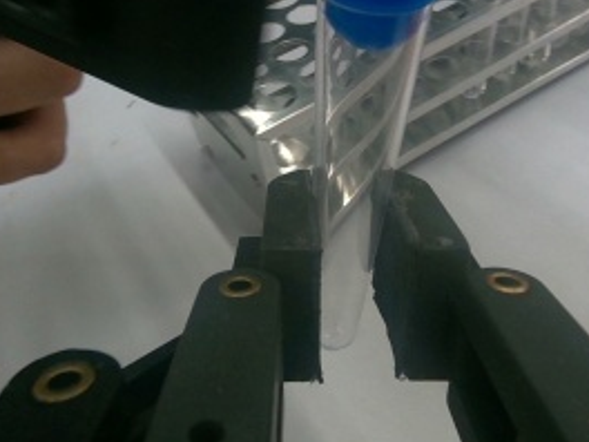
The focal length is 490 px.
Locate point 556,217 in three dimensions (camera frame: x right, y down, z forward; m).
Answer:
(0.123, -0.002, 0.224)

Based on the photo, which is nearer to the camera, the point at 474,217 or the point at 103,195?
the point at 474,217

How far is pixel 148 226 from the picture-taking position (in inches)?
10.31

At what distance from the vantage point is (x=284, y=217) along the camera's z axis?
0.266 ft

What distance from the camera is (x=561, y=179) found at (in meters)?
0.237

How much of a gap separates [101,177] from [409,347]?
0.257m

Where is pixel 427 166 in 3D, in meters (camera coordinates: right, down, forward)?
(0.071, -0.029, 0.257)

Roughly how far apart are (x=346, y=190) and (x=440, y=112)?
193mm

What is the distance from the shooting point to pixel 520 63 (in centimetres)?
26.7

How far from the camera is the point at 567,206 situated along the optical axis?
22.6 centimetres

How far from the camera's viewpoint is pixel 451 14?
8.50 inches

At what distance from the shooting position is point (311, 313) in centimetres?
7.6

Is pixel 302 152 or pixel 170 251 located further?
pixel 170 251

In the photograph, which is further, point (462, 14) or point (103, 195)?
point (103, 195)

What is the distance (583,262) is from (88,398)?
8.35 inches

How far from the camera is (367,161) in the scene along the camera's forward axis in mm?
70

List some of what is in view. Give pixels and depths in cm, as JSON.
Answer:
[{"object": "test tube", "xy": [351, 186], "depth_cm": 7.4}]

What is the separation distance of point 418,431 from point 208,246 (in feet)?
0.428
